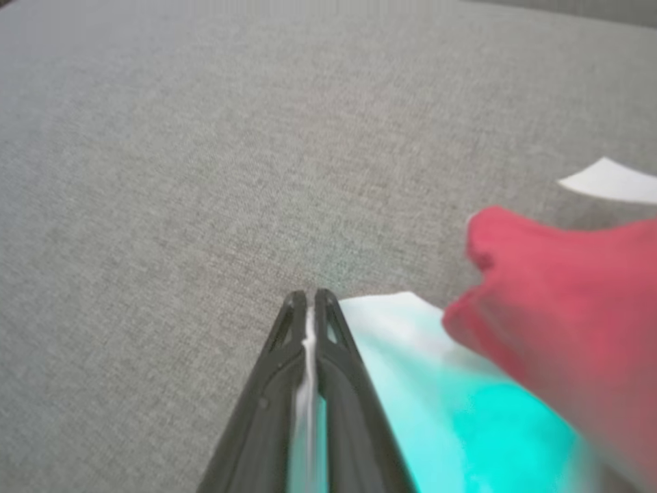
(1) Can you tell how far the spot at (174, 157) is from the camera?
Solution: 14.6 centimeters.
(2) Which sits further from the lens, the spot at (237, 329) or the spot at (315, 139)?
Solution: The spot at (315, 139).
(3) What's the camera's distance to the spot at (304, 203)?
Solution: 12.4 centimeters.
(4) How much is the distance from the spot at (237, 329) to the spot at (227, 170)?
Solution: 6.9 centimeters.
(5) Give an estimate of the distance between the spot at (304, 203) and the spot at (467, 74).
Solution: 9.9 centimeters.
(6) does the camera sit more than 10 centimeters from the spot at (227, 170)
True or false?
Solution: True.
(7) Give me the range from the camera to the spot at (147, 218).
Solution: 12.9 centimeters.
